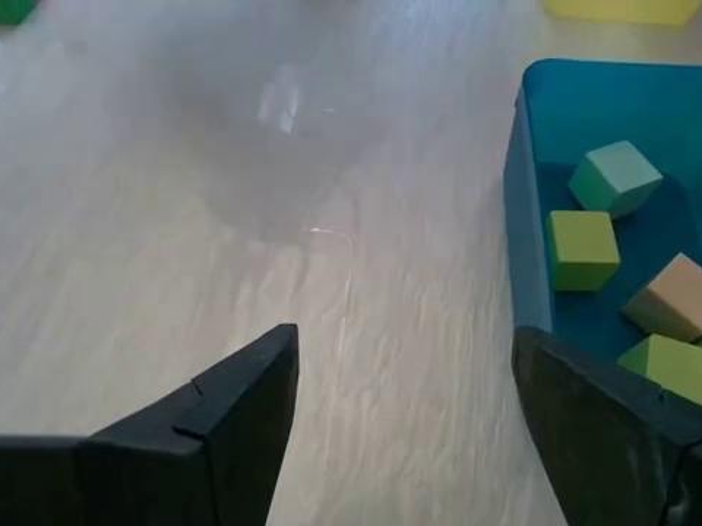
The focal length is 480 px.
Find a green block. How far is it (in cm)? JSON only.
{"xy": [581, 234], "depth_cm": 23.0}
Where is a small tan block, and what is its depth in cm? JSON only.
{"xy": [685, 300], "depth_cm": 21.2}
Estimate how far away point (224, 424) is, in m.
0.064
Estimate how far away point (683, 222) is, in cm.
27.2
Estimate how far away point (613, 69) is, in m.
0.243
